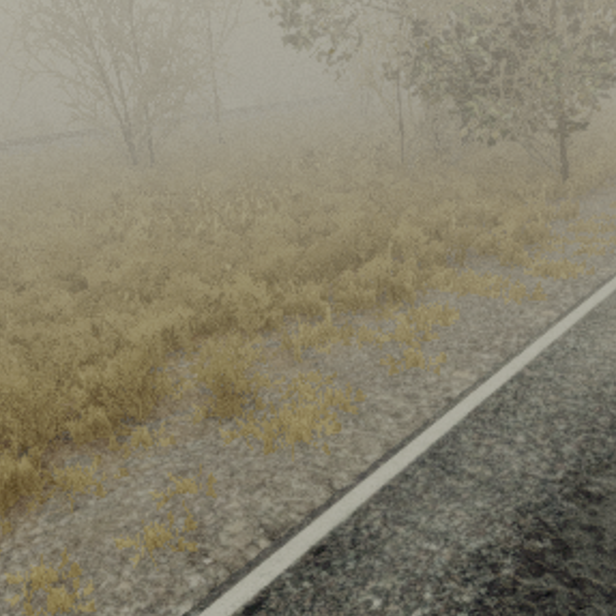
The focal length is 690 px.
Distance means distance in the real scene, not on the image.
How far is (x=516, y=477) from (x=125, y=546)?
8.91ft

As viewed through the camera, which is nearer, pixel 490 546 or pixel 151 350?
pixel 490 546

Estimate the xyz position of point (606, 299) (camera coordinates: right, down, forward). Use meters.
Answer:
(3.48, -0.09, 8.03)

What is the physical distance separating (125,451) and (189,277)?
3.94 metres

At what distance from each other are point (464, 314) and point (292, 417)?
3.43 meters

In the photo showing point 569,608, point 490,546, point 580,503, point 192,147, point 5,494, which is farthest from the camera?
point 192,147

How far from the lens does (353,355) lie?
7453 millimetres

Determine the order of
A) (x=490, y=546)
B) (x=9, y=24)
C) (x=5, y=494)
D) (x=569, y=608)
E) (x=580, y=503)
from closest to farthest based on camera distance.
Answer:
(x=569, y=608), (x=490, y=546), (x=580, y=503), (x=5, y=494), (x=9, y=24)

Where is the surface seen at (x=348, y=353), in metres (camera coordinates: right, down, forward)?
(0.44, 0.50, 7.52)

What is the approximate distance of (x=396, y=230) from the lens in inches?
403

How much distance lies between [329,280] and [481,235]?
9.81 ft

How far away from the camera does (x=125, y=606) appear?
4117mm

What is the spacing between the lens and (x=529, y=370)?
6405mm

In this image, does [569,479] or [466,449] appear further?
[466,449]

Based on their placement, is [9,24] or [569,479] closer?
[569,479]

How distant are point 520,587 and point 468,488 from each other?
99 centimetres

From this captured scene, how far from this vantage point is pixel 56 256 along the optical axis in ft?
38.2

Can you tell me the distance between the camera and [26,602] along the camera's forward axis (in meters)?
4.22

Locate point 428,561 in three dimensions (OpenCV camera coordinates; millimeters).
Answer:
(703, 1488, 4009)

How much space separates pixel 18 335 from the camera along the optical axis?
8.16 meters

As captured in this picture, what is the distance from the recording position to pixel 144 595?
4200mm

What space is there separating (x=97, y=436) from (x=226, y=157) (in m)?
17.4

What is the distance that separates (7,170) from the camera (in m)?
22.9
